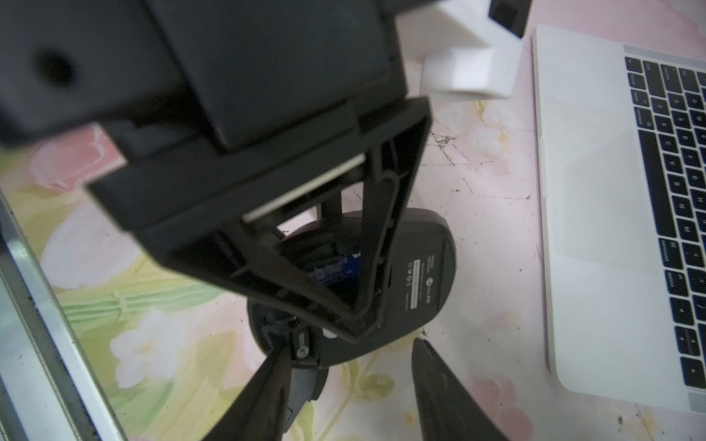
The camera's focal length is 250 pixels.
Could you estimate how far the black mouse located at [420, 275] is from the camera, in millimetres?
109 mm
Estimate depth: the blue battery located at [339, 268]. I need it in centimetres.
9.4 cm
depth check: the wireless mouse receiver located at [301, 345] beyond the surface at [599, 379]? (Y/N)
N
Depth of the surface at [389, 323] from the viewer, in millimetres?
109 mm
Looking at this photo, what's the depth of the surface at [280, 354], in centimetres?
8.6 cm
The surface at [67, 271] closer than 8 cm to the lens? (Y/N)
N
